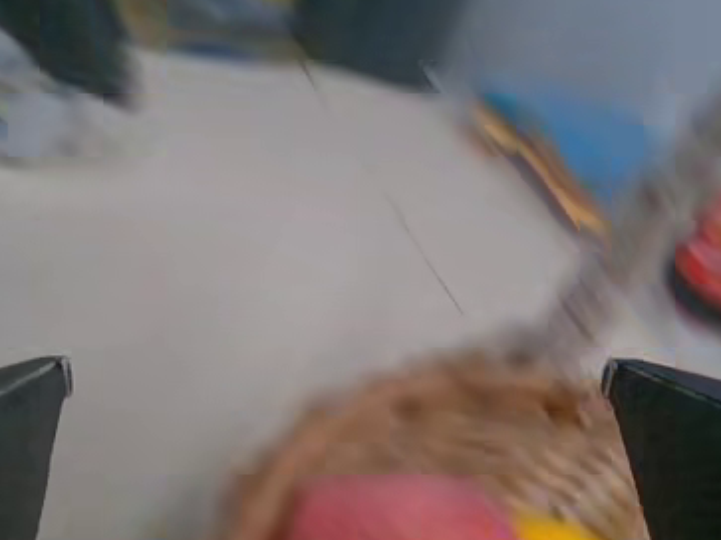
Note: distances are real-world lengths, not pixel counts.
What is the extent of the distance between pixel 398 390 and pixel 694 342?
0.38m

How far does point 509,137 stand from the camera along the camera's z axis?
686mm

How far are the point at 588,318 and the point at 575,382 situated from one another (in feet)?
0.07

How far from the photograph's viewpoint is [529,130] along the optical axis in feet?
2.25

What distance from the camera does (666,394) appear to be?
9.3 centimetres

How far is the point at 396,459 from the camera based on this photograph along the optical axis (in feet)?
0.68

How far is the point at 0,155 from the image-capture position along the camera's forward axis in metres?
0.42

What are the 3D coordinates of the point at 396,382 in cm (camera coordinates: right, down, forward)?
(0.9, 2.9, 20.5)

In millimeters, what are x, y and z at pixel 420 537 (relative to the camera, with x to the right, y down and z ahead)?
(13, 58, 171)

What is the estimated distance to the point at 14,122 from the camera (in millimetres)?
422

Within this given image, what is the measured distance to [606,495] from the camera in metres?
0.25

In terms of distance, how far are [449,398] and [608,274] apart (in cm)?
5.3

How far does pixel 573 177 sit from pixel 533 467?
423 mm

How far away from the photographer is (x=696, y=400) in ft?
0.28

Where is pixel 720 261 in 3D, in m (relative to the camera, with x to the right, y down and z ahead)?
(0.264, -0.006, 0.607)

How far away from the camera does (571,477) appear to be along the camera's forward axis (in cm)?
24.8
